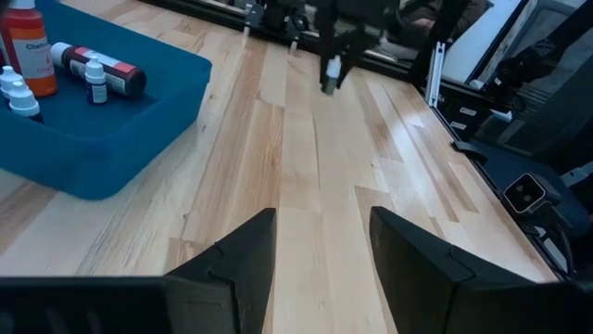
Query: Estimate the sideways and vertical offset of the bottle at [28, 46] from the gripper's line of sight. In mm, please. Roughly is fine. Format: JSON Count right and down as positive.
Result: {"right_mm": -256, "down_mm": -68}
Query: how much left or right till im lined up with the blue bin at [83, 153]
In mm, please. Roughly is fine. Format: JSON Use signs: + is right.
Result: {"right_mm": -150}
